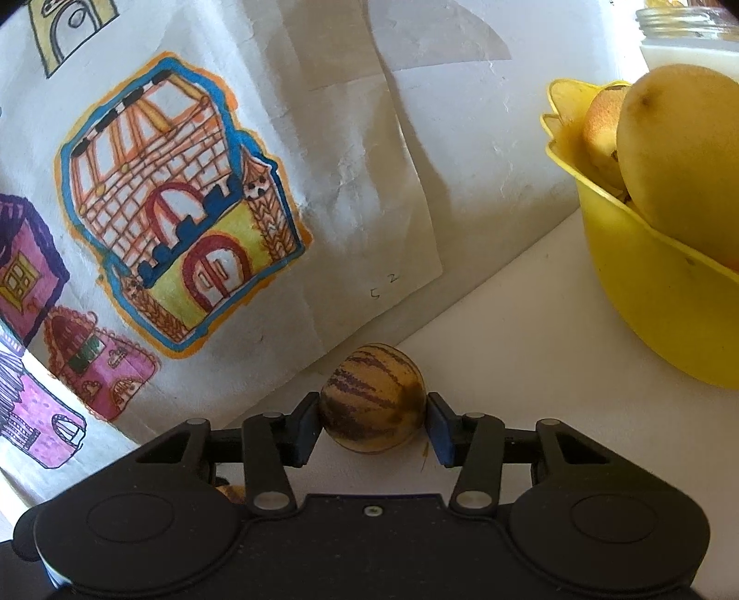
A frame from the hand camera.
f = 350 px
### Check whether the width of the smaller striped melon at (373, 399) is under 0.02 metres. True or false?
false

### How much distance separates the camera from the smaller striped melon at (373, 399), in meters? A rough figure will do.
about 0.13 metres

